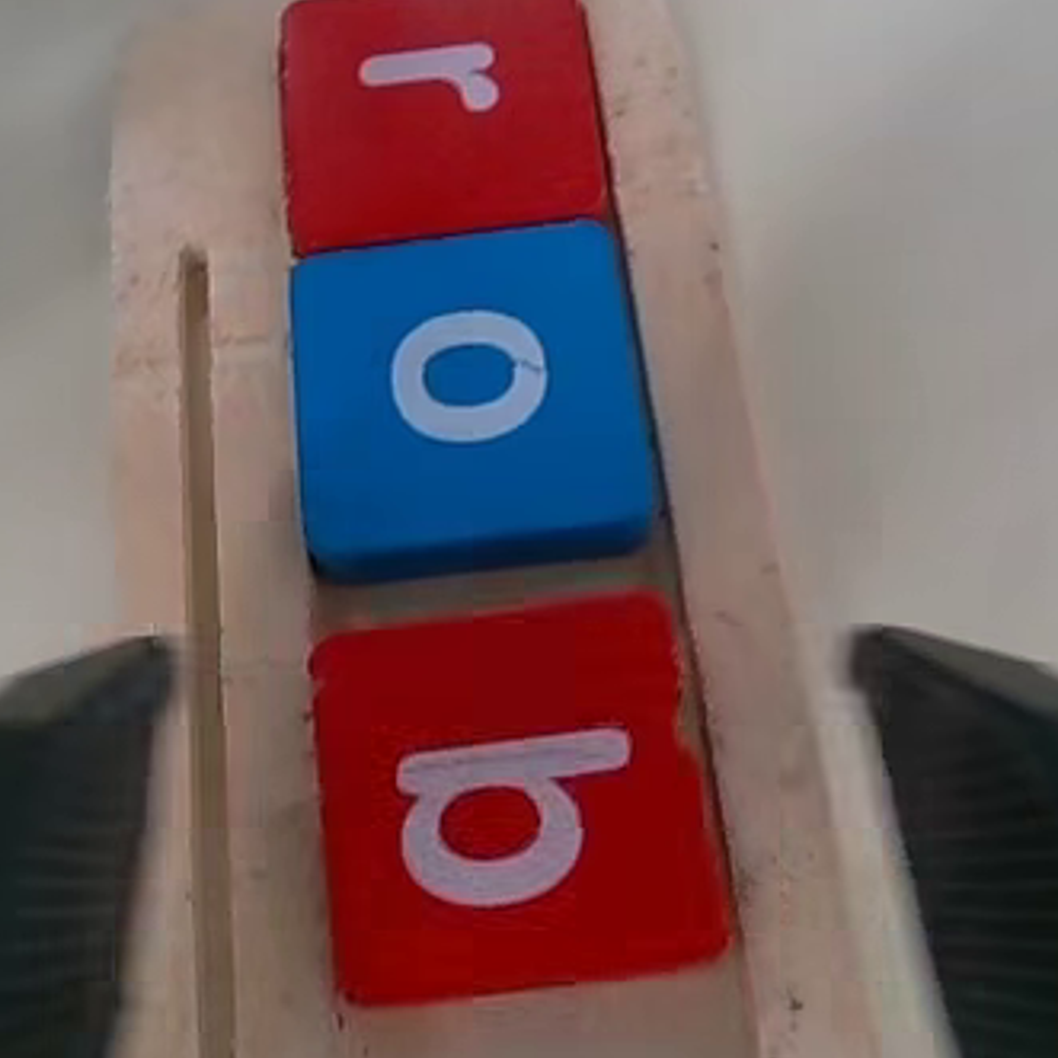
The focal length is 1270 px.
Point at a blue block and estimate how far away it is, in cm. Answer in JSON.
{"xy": [468, 372], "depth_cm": 11.7}
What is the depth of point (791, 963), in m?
0.102
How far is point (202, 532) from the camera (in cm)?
12.0
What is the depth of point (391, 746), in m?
0.106
